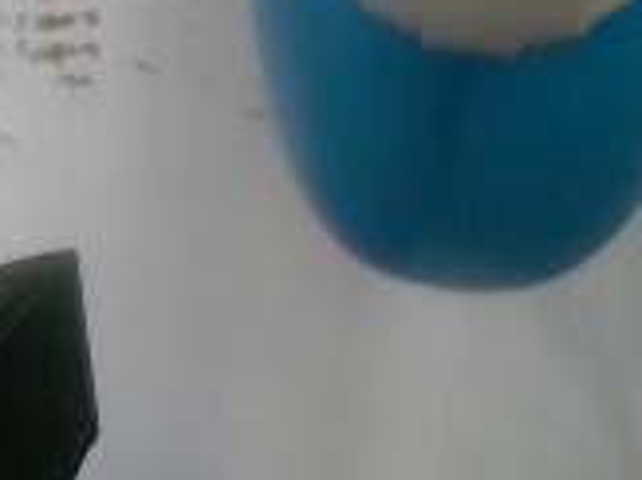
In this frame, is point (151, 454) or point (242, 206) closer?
point (242, 206)

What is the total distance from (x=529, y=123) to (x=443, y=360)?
248mm

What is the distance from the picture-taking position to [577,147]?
0.091m

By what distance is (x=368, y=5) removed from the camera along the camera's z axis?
0.073m

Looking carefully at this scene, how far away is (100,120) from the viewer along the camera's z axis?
322 mm

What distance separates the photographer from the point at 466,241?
102 millimetres

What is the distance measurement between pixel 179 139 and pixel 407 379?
0.125m

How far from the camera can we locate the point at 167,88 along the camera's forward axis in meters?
0.316

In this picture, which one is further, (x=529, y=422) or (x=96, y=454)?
(x=96, y=454)

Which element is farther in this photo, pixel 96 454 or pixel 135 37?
pixel 96 454

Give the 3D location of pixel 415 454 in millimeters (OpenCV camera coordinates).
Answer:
(38, 84, 336)

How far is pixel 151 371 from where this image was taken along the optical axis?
342mm

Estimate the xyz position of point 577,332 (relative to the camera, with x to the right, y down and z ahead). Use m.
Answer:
(0.097, 0.035, 0.317)

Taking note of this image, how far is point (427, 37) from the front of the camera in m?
0.074

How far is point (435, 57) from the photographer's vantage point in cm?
7.8

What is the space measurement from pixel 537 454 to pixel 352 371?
79mm

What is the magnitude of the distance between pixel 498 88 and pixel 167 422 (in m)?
0.290

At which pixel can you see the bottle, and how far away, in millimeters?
(502, 13), 70 millimeters
